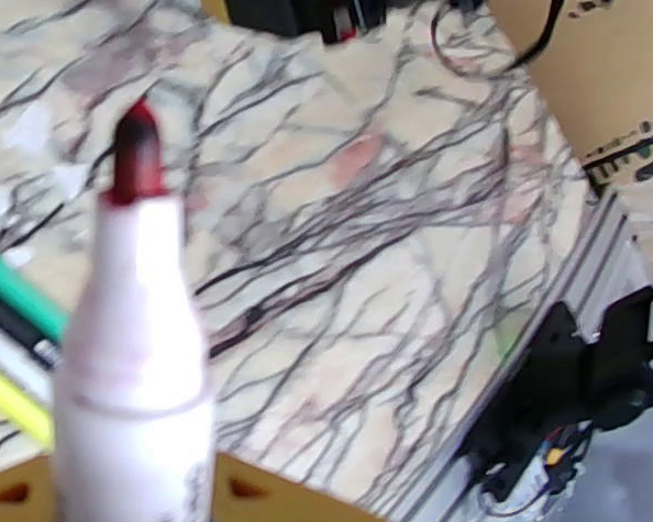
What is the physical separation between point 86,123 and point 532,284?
41.6 cm

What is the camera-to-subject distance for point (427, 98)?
60.6 centimetres

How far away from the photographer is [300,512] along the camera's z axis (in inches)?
3.13

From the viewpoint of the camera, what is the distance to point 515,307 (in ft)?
2.004

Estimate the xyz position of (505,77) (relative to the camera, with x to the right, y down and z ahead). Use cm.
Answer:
(18.5, -17.2, 70.3)

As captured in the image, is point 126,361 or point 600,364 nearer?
point 126,361

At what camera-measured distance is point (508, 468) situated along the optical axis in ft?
1.780

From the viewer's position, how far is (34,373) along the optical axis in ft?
1.097

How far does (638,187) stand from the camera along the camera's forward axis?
0.785m

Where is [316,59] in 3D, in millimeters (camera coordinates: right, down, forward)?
(-6, -147, 532)

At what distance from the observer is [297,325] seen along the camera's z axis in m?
0.461

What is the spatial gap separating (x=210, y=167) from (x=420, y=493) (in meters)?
0.271

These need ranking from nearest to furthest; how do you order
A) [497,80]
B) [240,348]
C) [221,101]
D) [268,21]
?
1. [268,21]
2. [240,348]
3. [221,101]
4. [497,80]

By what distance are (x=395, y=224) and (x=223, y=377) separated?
18.6 centimetres

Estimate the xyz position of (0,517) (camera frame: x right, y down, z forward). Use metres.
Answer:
(-0.033, 0.030, 0.071)

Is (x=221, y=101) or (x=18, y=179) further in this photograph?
(x=221, y=101)

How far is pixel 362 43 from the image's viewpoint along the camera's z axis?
574mm

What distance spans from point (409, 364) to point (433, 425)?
5.1 centimetres

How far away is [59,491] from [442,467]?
0.483 metres

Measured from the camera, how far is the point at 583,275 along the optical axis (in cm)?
70.2

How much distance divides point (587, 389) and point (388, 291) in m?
0.178

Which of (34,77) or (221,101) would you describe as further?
(221,101)

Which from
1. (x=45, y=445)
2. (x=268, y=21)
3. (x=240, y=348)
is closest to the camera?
(x=268, y=21)
